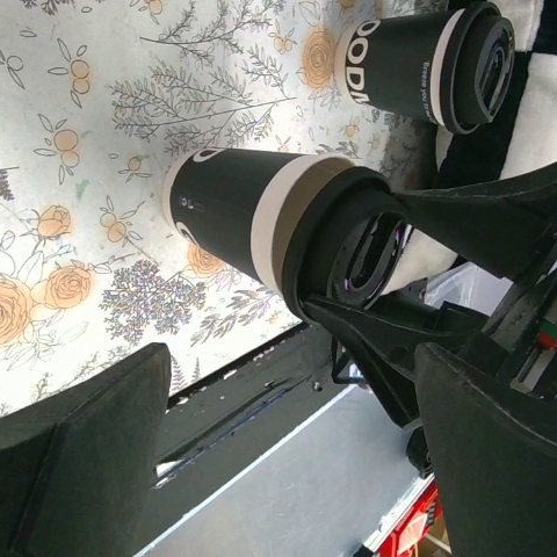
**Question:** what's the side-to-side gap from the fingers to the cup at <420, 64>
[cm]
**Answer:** 8.5 to the right

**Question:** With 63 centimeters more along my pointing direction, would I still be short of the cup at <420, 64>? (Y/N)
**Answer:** N

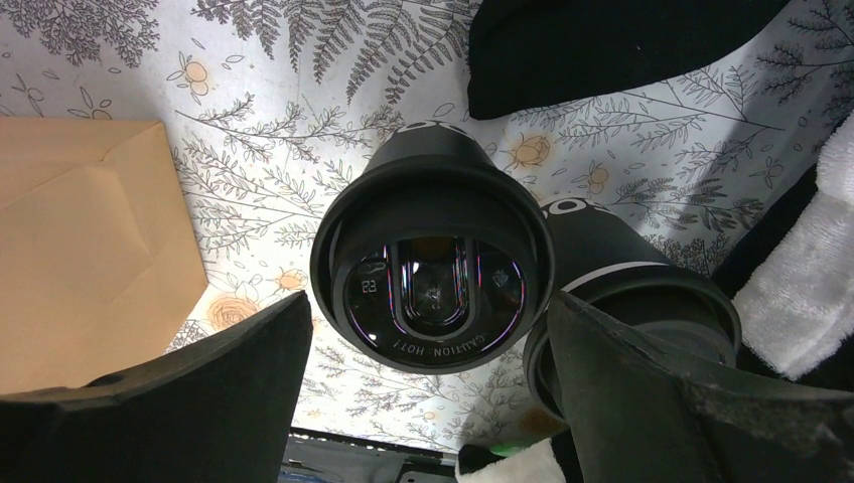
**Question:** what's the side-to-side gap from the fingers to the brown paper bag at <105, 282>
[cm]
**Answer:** 14.2 to the left

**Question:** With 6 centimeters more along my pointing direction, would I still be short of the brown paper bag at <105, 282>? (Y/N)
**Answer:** N

